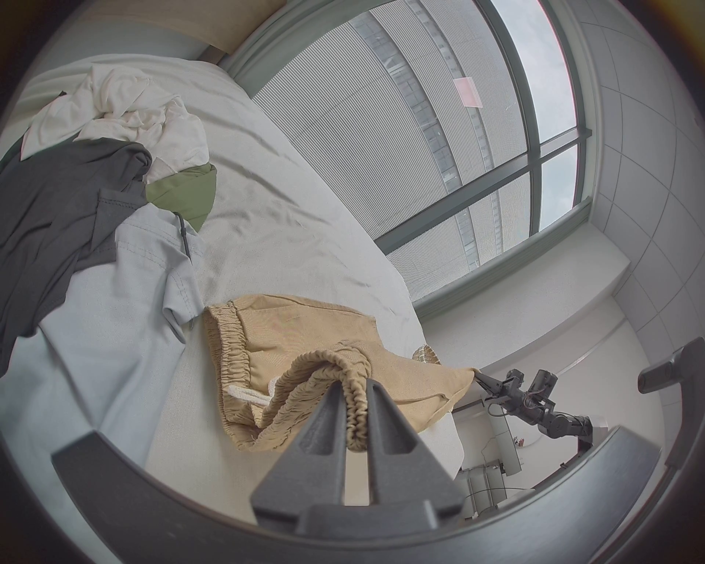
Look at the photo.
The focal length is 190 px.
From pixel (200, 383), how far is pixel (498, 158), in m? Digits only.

1.865

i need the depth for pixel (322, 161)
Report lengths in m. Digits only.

1.032

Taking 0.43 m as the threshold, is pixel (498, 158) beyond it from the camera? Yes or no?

Yes

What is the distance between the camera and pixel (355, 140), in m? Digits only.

0.974

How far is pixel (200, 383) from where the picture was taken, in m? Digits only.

0.140

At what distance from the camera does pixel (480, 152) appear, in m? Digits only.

1.029

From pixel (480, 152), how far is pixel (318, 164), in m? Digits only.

1.147

